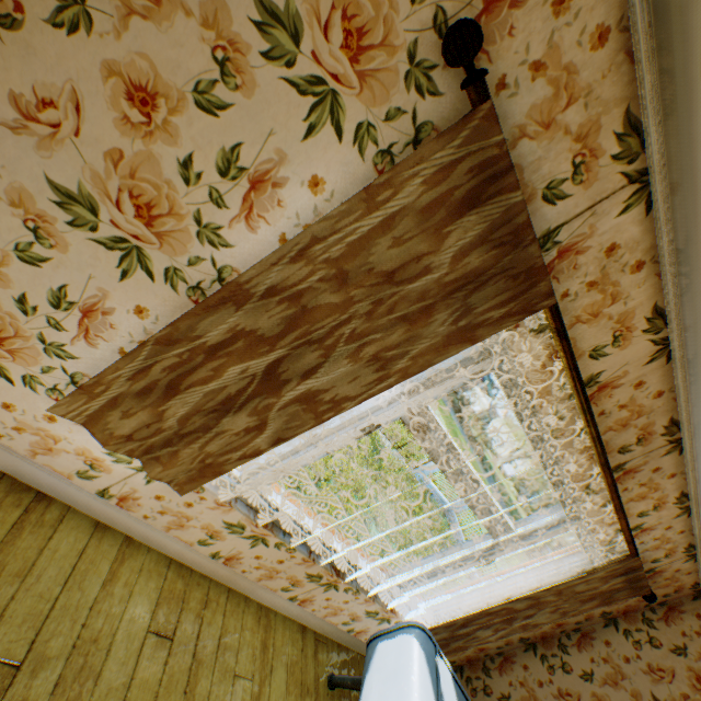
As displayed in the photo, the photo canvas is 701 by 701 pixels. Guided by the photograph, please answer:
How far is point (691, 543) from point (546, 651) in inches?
72.0

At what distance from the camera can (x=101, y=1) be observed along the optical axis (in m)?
0.88

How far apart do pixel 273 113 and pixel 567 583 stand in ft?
11.5

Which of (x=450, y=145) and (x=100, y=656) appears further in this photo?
(x=100, y=656)

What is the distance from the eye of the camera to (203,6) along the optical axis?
898mm

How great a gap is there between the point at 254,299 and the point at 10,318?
3.04 feet

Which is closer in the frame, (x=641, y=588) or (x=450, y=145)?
(x=450, y=145)

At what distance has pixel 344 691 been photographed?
290 centimetres

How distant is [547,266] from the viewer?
4.48 ft

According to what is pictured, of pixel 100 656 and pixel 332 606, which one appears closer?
pixel 100 656

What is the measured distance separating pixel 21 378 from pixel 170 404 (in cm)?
63

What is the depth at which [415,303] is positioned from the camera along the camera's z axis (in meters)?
1.29

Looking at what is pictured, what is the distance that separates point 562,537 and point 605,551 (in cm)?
6647

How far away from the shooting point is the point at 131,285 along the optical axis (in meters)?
1.27

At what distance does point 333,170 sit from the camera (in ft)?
3.69

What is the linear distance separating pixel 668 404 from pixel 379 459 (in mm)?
17630

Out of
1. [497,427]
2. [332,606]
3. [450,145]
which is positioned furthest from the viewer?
[497,427]

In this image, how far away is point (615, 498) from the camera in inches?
81.7

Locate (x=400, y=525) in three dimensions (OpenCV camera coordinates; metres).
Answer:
(2.34, 8.20, 16.45)

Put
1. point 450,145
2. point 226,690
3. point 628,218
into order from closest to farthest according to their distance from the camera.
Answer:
point 450,145
point 628,218
point 226,690

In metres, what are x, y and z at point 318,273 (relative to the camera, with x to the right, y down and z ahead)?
(-0.11, -0.26, 1.20)

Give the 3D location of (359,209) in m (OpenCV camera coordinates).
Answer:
(0.03, -0.44, 1.09)

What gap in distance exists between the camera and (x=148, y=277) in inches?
49.6
